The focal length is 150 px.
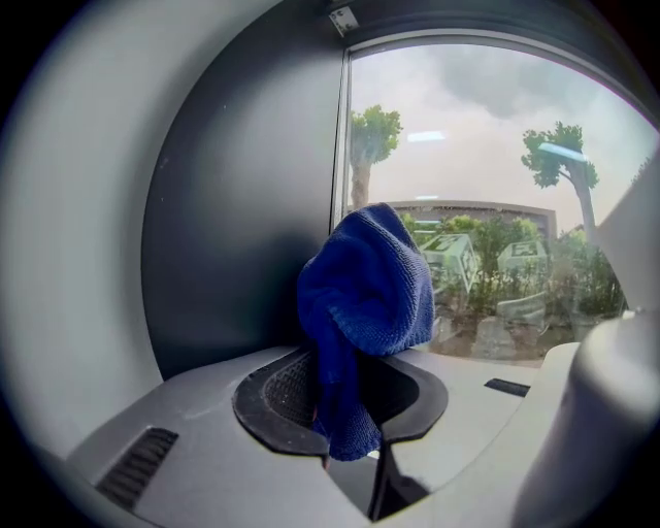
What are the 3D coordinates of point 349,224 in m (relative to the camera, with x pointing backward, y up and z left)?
(-0.099, 0.025, -0.010)

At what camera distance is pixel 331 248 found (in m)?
0.097

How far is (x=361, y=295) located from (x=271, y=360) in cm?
6.2

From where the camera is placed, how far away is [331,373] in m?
0.086

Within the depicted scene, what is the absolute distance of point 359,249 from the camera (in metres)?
0.094

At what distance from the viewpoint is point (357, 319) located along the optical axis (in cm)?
8.5

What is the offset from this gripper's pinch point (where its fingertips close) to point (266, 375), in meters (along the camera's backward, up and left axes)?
(0.056, 0.006, 0.036)

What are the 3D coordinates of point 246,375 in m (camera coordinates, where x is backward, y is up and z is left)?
(-0.051, -0.046, 0.035)

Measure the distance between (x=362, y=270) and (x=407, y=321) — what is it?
0.039 meters

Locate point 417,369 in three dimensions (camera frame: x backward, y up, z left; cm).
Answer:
(-5.6, -4.7, -3.6)

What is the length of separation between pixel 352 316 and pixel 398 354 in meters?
0.033

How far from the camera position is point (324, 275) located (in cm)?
10.0

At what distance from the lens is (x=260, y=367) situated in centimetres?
5.9

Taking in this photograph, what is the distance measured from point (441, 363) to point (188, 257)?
4.99 inches

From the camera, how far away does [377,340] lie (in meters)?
0.075

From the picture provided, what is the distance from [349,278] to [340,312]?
0.072 feet

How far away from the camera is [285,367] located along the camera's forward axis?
6.3 centimetres

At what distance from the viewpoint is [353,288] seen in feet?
0.317
